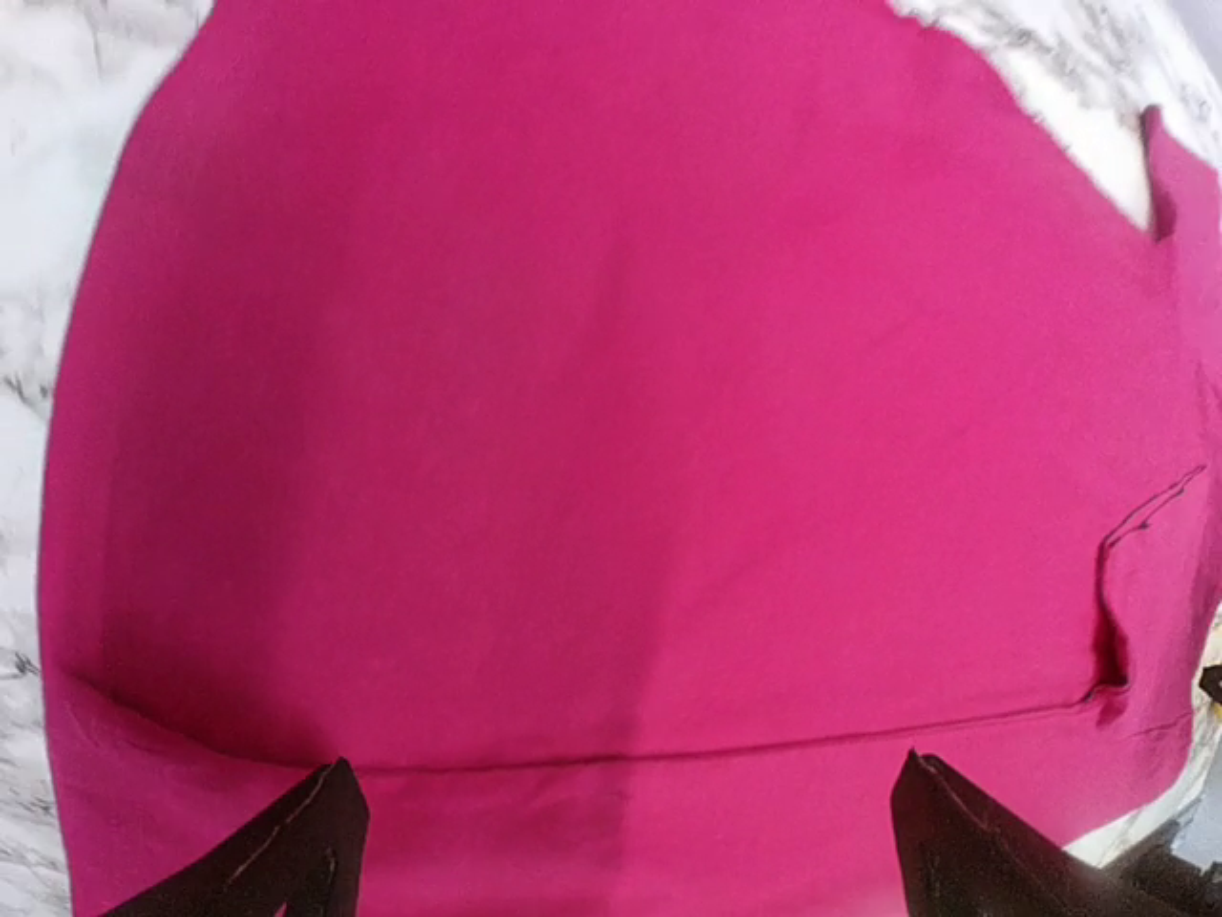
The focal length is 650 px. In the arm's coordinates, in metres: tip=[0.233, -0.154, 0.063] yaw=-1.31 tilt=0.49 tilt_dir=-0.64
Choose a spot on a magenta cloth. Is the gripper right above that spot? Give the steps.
Magenta cloth: at (625, 419)
Going straight down, the gripper lands at: (530, 662)
Error right in the picture ≈ 0.026 m
Error up in the picture ≈ 0.056 m
Picture right, in the arm's axes = (cos(yaw), sin(yaw)) = (cos(-1.31), sin(-1.31)) = (0.258, -0.966)
Picture up, in the arm's axes = (-sin(yaw), cos(yaw)) = (0.966, 0.258)
Move = error right × picture right + error up × picture up = 0.026 × (0.258, -0.966) + 0.056 × (0.966, 0.258) = (0.061, -0.011) m
Goal = tip + move = (0.233, -0.154) + (0.061, -0.011) = (0.294, -0.165) m
Distance to move = √(0.061² + (-0.011)²) = 0.062 m
Lined up (within 0.02 m)? 0.062 ≥ 0.02, so no
